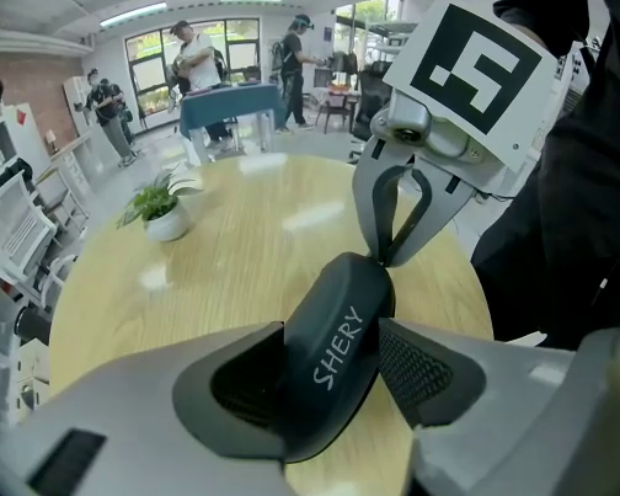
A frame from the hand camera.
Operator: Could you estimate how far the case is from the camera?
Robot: Roughly 10.0 cm from the viewpoint.
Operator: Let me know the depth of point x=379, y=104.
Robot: 144.5 cm.
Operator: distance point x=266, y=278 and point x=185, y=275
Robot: Straight line: 9.7 cm.
